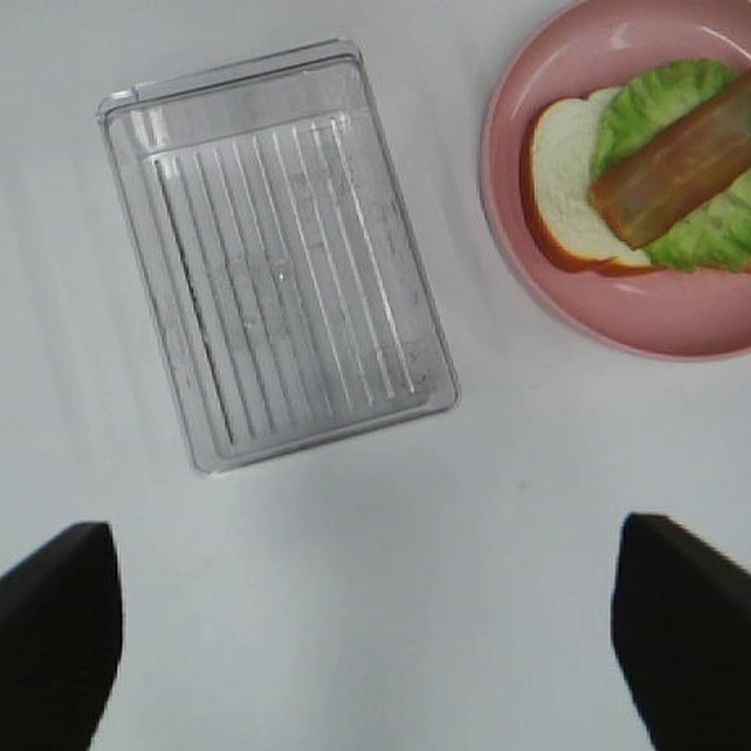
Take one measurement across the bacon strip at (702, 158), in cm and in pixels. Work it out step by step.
True size ~ 4.3 cm
Opposite edges: (675, 121), (724, 188)
Size in the image = sqrt((724 - 675)**2 + (188 - 121)**2) = 83 px
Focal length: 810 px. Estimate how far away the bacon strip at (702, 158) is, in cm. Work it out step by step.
Distance = focal length * true size / size in the image = 810 * 4.3 / 83 = 42.0 cm
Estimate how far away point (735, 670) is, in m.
0.088
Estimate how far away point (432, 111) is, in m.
0.456
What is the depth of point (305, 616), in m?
0.419
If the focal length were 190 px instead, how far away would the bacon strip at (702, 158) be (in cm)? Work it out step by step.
Distance = focal length * true size / size in the image = 190 * 4.3 / 83 = 9.8 cm
